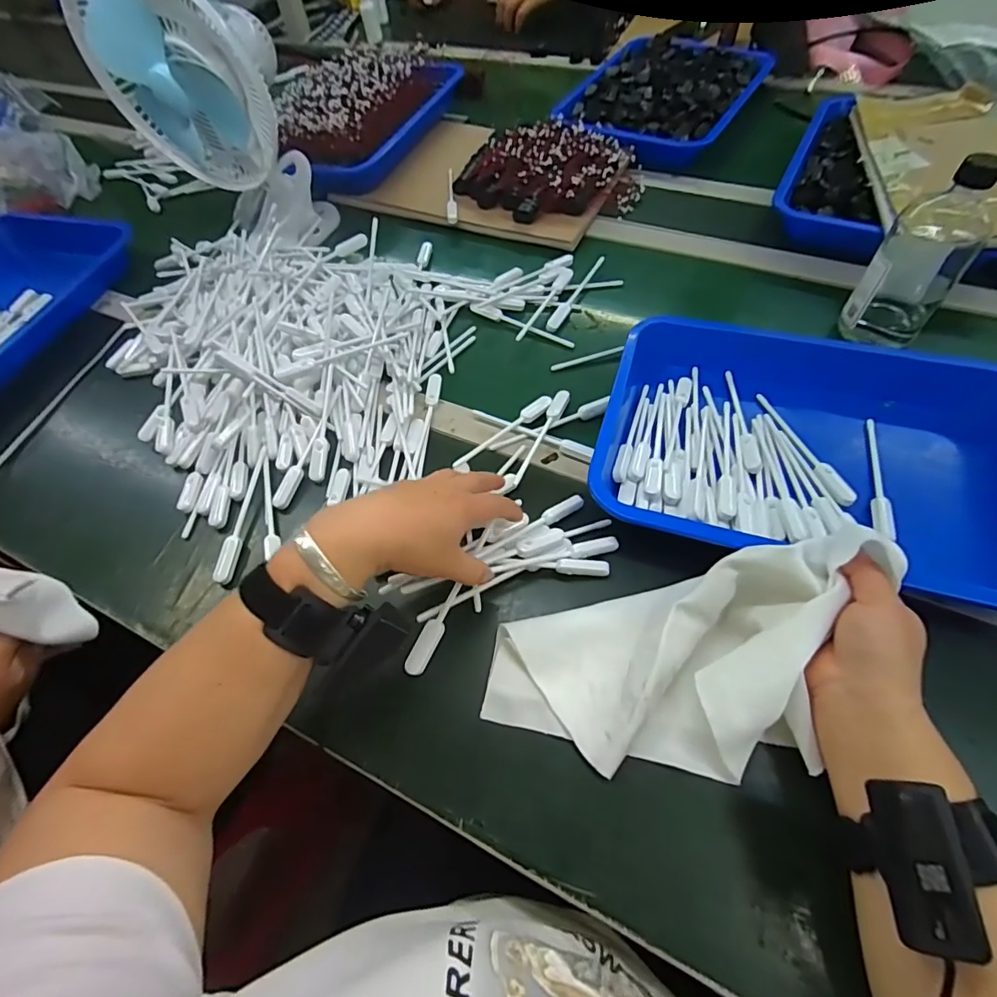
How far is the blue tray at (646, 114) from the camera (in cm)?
83.4
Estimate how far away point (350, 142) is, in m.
0.788
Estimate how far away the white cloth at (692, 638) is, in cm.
34.0
